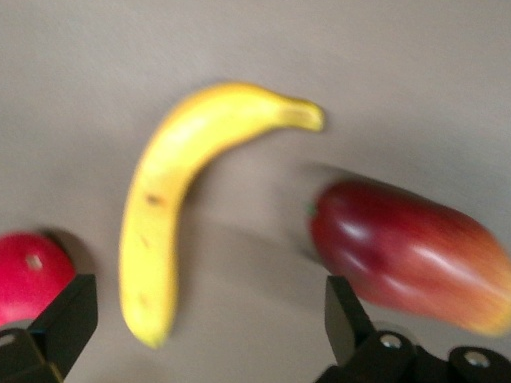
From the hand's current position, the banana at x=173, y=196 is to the left.
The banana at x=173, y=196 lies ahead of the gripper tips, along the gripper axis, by 7.1 cm.
